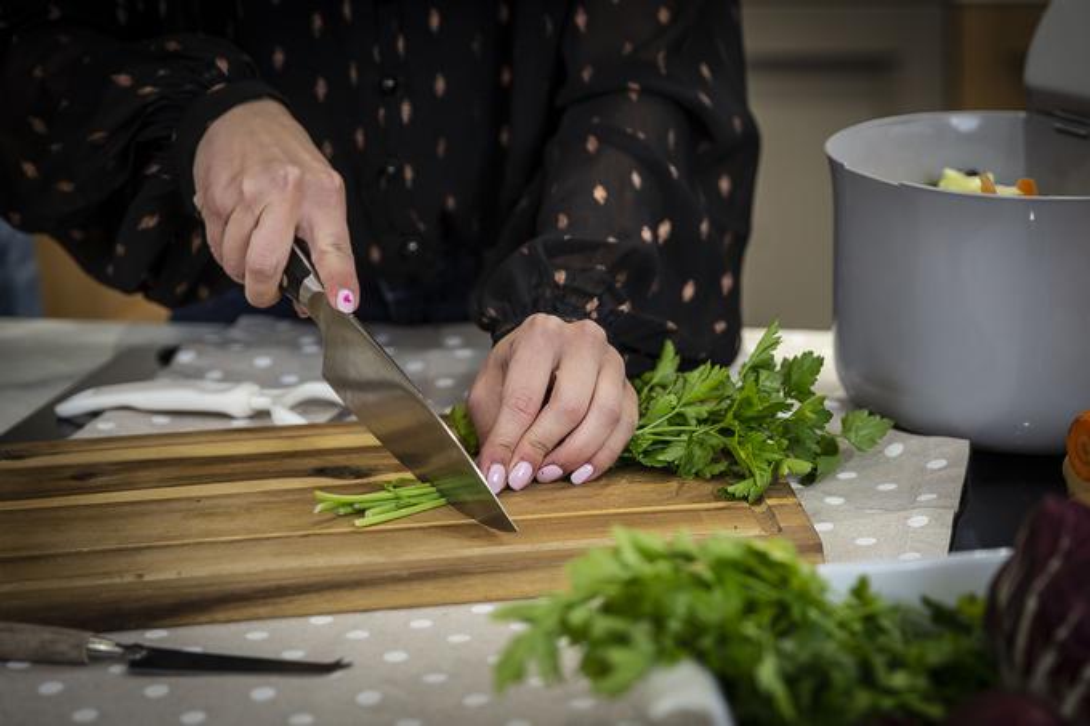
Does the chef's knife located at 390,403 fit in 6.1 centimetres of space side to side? Yes.
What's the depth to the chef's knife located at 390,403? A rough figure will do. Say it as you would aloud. One hundred twenty-nine centimetres.
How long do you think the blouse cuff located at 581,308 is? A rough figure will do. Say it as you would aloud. Thirteen centimetres.
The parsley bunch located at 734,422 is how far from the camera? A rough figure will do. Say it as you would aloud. One hundred thirty-one centimetres.
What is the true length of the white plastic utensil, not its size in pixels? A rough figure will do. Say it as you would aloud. Nineteen centimetres.
